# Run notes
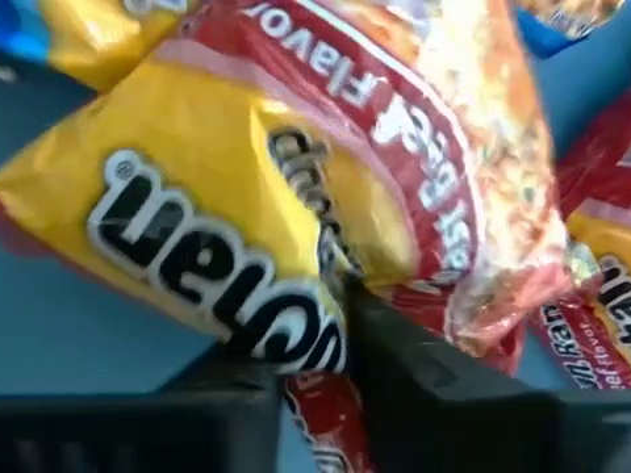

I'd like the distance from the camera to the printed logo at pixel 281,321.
3 inches.
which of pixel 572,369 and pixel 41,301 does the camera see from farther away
Pixel 572,369.
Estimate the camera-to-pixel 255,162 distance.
3 inches.
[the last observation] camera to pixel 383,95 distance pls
3 inches.
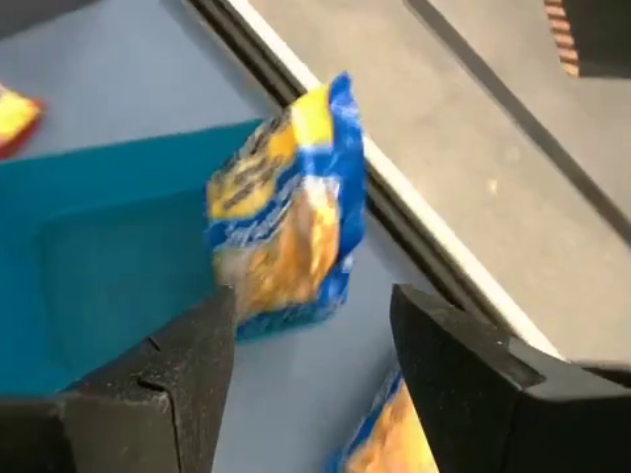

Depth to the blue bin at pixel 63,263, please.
10 inches.
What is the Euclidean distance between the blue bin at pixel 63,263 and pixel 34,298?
1 inch.
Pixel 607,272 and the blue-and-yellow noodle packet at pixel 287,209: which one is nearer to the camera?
The blue-and-yellow noodle packet at pixel 287,209.
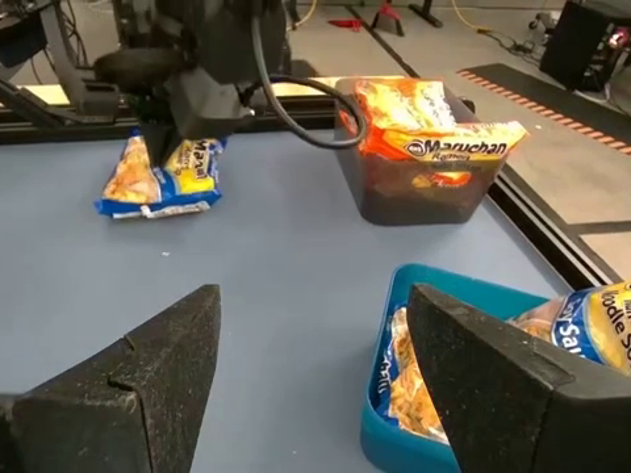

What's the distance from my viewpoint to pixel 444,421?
4 inches.
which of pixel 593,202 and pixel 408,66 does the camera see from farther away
Pixel 408,66.
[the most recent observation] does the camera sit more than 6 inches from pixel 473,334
No.
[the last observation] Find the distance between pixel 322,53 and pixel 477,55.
47 inches.
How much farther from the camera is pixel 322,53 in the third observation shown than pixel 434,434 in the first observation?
122 inches.
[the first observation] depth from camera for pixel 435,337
3 inches.
